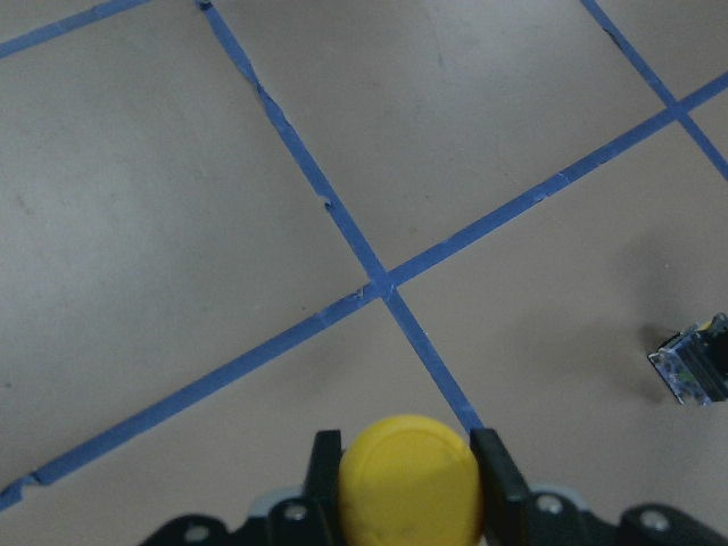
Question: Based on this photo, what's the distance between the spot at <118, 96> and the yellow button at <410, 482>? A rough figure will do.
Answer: 29 cm

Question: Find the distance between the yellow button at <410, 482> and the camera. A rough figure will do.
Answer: 13 cm

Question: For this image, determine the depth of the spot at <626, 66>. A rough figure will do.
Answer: 37 cm

